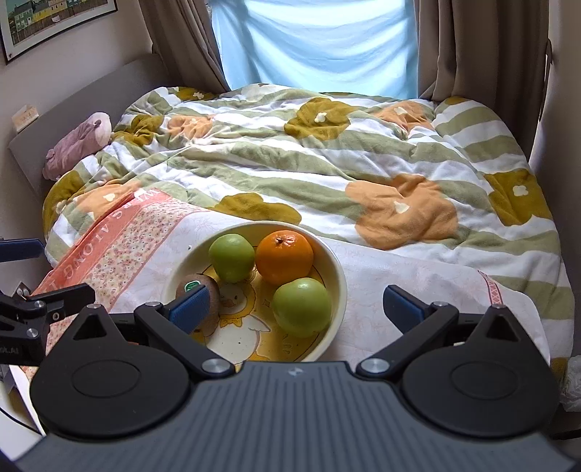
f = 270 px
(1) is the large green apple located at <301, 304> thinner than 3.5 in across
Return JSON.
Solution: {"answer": true}
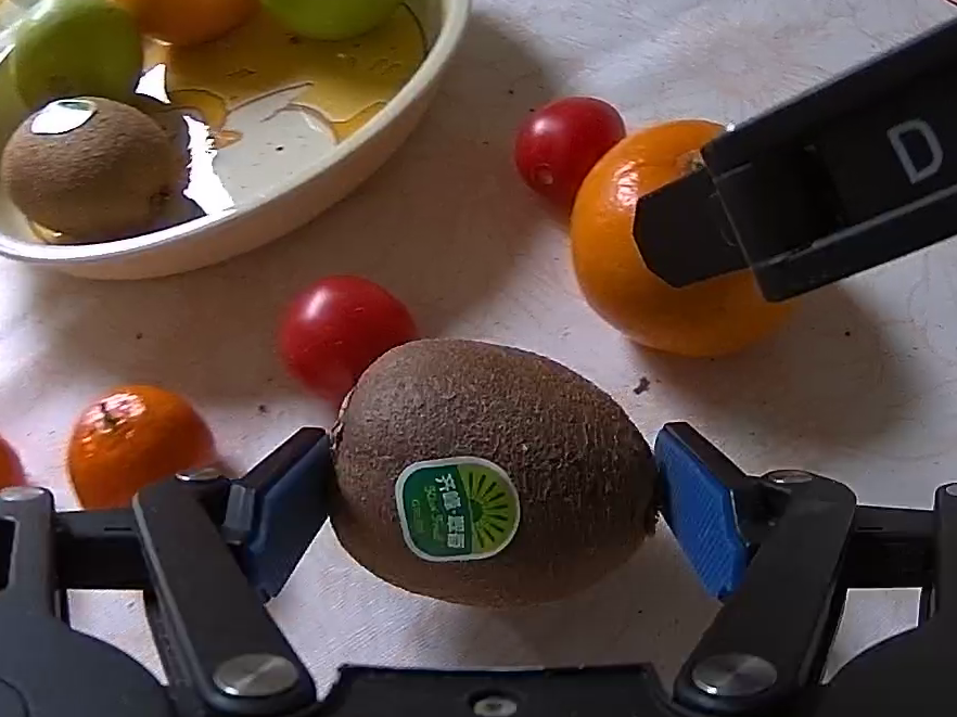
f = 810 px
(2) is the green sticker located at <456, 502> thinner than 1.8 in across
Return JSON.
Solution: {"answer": true}
